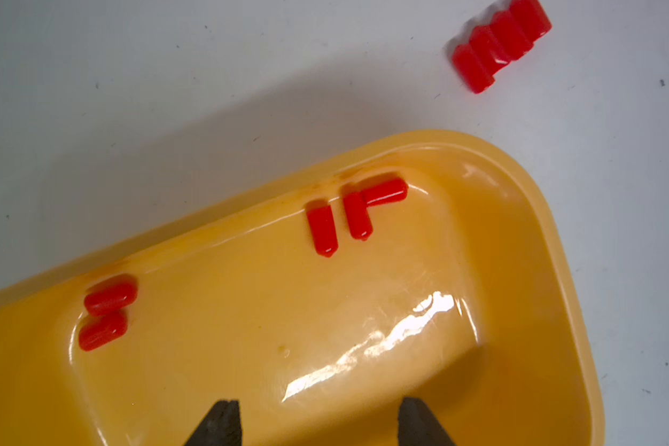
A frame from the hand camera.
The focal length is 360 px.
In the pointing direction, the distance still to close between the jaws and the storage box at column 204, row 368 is 0.076 m.
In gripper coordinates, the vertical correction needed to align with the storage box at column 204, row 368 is 0.071 m down.
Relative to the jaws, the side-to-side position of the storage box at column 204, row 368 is 0.064 m left.
